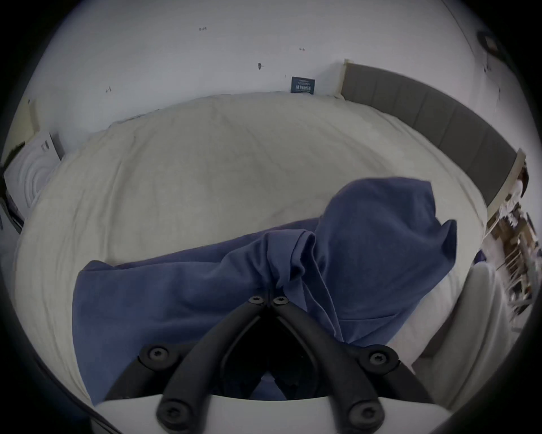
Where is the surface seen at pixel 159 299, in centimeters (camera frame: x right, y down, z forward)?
(-9.2, 6.7, 10.1)

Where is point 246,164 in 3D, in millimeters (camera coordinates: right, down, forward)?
(-36, -77, 224)

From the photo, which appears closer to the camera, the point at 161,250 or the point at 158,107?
the point at 161,250

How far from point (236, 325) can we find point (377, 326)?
0.417 feet

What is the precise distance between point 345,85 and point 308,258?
1.246 meters

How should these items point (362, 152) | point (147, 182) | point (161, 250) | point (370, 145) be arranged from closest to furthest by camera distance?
point (161, 250) → point (147, 182) → point (362, 152) → point (370, 145)

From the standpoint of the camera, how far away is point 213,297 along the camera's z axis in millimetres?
109

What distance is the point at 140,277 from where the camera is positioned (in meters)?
0.108

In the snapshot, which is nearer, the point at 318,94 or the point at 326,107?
the point at 326,107

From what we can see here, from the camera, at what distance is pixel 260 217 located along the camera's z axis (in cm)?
17.1

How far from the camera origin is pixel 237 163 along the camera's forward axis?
0.226m

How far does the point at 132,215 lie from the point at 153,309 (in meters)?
0.122

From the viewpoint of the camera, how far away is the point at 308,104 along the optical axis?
523 mm

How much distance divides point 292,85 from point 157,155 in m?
1.052

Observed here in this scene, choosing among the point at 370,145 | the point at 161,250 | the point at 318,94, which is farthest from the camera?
the point at 318,94

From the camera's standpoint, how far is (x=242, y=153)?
244 mm

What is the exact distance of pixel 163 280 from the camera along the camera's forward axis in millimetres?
110

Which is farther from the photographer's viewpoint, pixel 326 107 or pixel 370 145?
pixel 326 107

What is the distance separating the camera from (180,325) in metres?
0.093

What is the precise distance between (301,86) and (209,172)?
1106mm

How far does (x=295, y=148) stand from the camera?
26.7 cm

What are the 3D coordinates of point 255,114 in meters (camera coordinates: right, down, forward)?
(-0.043, -0.279, 0.377)

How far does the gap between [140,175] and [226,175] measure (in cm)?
15.1
